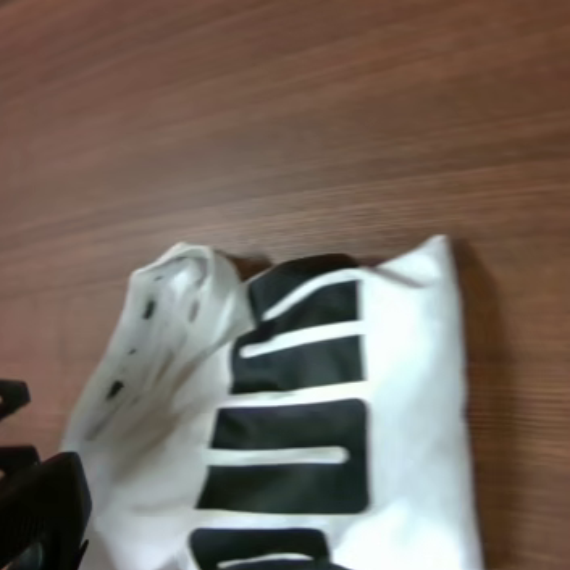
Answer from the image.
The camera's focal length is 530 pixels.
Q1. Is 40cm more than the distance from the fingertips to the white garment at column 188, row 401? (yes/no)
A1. yes

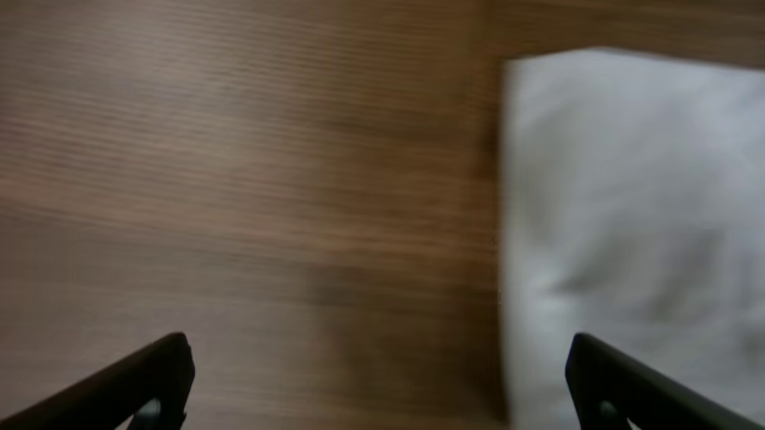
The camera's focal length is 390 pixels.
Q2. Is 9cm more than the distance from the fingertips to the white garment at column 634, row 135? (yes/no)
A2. no

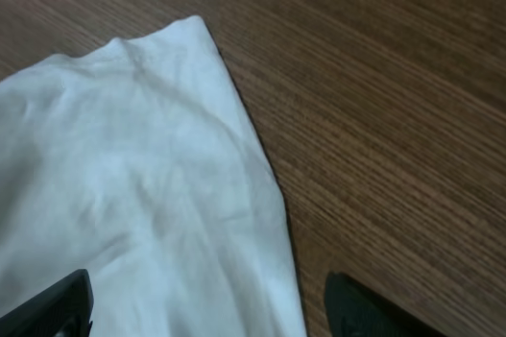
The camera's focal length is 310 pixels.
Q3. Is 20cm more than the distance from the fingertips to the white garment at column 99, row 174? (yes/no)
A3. yes

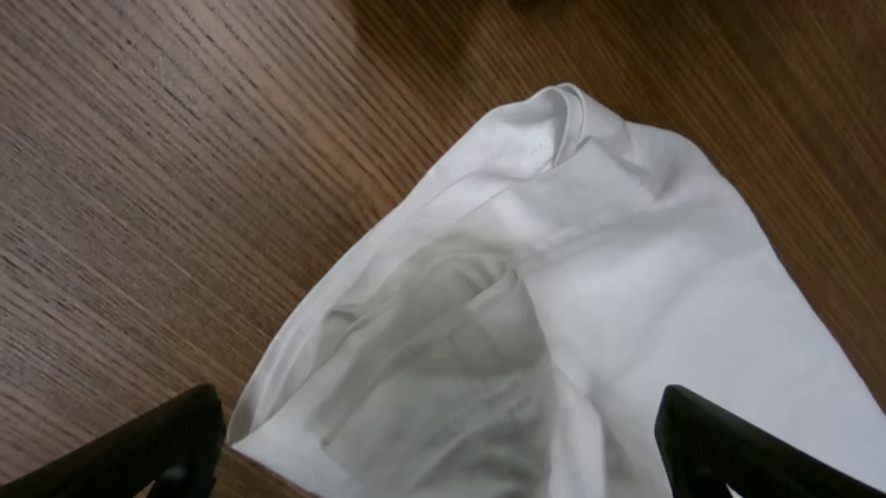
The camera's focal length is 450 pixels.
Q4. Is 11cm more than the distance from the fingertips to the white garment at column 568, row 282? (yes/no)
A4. yes

